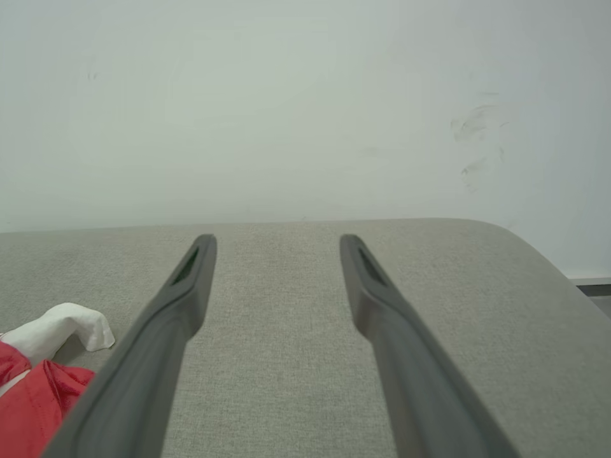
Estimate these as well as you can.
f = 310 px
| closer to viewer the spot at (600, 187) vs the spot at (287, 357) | the spot at (287, 357) |
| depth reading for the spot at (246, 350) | 29.4 cm |
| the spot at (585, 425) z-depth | 25.0 cm |
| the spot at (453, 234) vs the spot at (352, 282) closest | the spot at (352, 282) |
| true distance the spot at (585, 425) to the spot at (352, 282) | 29.0 cm |
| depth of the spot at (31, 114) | 58.5 cm |
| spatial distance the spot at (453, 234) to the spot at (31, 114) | 84.3 cm |
